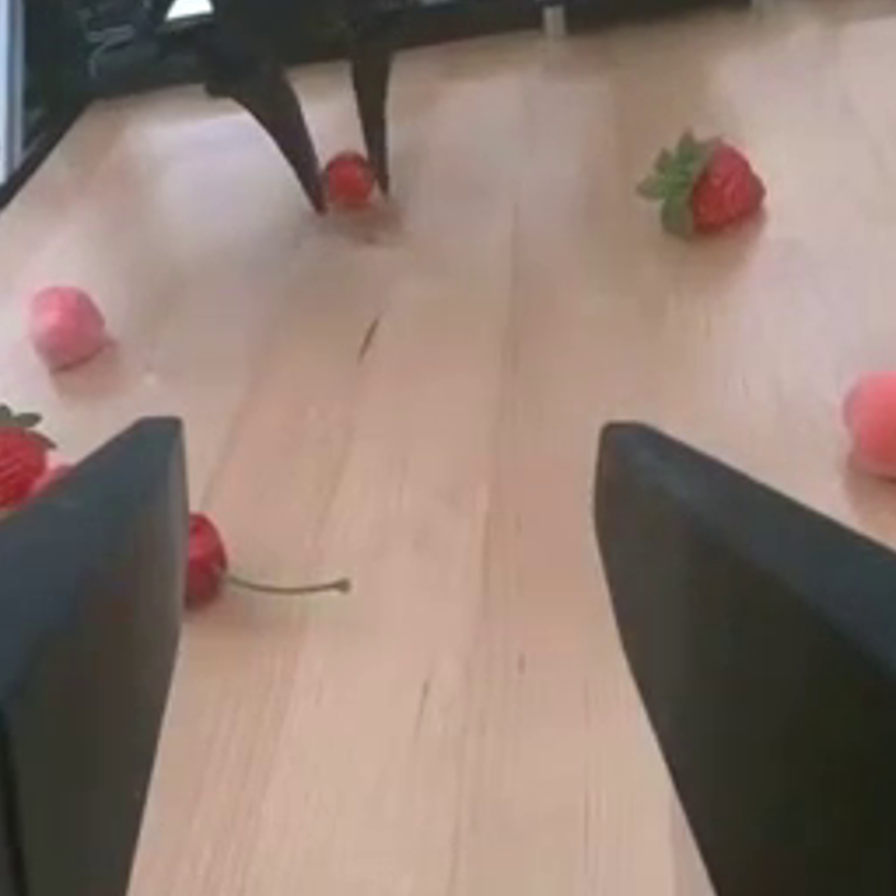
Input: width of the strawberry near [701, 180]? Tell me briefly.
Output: My estimate is 3.7 cm.
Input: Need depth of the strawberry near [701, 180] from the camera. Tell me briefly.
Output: Around 42.3 cm.
